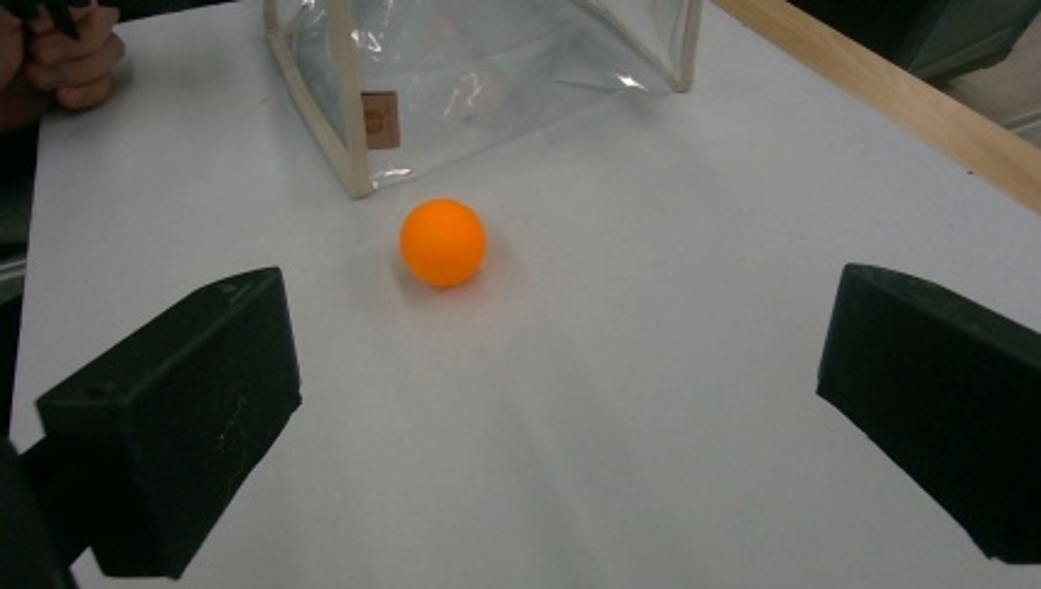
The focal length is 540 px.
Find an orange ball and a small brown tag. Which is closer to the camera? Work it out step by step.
Orange ball: pixel (443, 244), depth ≈ 23.7 cm
Small brown tag: pixel (376, 101), depth ≈ 26.5 cm
Comparison: 23.7 < 26.5
Answer: orange ball
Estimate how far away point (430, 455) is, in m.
0.21
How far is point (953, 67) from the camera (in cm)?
148.6
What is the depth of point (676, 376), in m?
0.23
